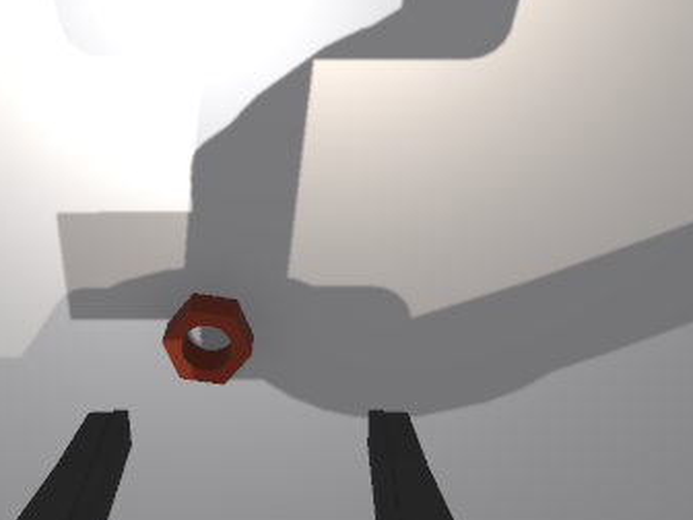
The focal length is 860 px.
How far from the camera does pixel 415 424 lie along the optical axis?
193 millimetres

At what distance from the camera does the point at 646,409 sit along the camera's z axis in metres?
0.194

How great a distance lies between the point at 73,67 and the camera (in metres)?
0.158

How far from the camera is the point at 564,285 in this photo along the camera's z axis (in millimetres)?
181

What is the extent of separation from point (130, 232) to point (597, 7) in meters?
0.098

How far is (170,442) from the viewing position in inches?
7.58

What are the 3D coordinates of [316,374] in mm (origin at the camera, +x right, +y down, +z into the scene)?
(-7, 25, 187)

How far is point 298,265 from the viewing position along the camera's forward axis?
17.6 cm

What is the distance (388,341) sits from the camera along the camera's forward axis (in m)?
0.184

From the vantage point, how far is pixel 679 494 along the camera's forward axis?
204 millimetres

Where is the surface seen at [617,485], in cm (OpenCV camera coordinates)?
(6.2, 5.2, 20.2)
